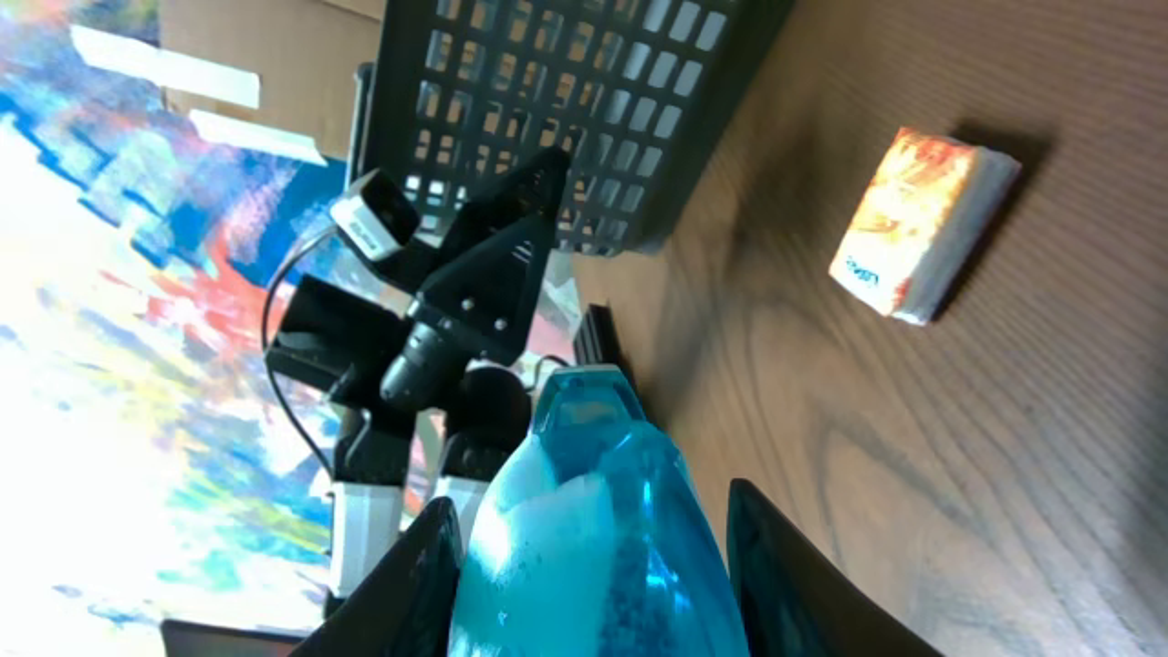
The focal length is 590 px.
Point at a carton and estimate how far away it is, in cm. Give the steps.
Location: (922, 223)
Edges: (873, 310), (964, 143)
Apparent span = sqrt((964 - 873)^2 + (310 - 143)^2) = 190 px
True span: about 7.3 cm
Distance = focal length * true span / apparent span = 590 * 7.3 / 190 = 22.7 cm
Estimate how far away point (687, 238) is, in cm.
50.8
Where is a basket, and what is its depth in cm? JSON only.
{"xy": [568, 110], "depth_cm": 44.5}
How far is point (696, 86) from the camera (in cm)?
44.9
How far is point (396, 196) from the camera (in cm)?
35.5
